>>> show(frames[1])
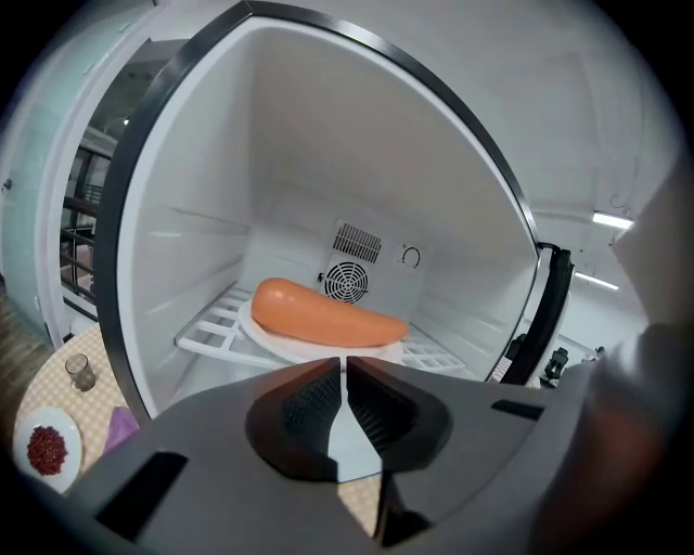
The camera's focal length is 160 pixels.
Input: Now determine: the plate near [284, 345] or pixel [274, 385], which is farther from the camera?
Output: plate near [284, 345]
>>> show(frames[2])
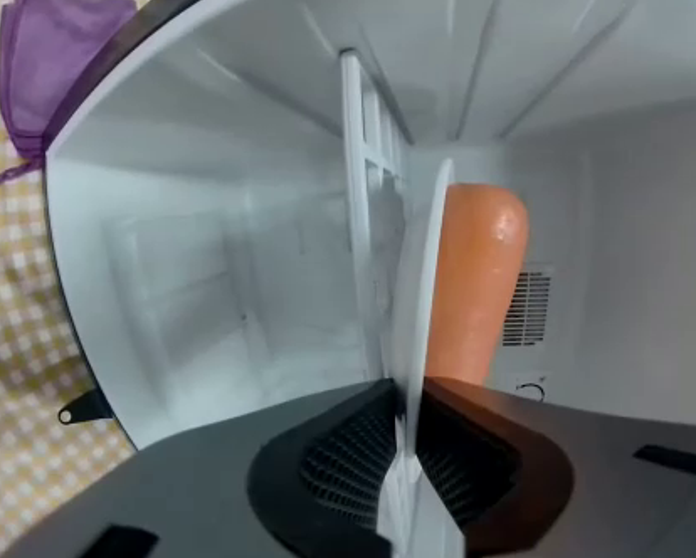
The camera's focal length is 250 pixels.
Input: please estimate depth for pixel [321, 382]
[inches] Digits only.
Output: 12.8
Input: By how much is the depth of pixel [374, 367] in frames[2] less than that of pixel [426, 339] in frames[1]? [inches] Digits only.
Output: 6.1
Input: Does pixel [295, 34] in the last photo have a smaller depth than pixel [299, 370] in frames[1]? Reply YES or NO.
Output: YES
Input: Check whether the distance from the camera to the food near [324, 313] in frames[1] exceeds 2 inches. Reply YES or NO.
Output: YES
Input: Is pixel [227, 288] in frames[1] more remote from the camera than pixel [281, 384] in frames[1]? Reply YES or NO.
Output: YES
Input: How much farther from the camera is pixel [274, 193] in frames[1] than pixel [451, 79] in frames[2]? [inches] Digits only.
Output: 4.7
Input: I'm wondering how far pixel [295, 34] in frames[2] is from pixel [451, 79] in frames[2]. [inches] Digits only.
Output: 2.7
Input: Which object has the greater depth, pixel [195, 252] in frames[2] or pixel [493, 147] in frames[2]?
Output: pixel [195, 252] in frames[2]
